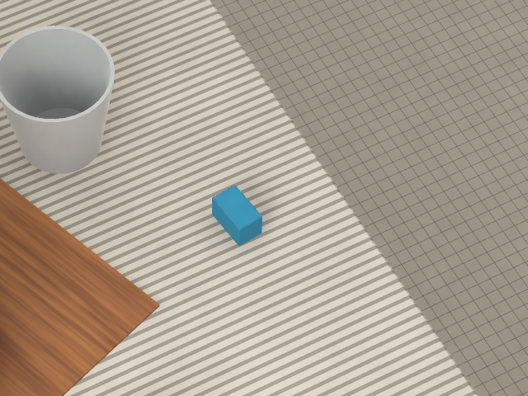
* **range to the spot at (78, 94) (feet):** 5.2
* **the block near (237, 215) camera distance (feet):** 5.0
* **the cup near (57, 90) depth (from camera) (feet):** 5.2
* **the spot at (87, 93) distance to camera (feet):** 5.2
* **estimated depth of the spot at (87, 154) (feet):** 5.1
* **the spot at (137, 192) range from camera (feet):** 5.2
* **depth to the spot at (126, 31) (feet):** 5.4
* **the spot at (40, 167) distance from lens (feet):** 5.2
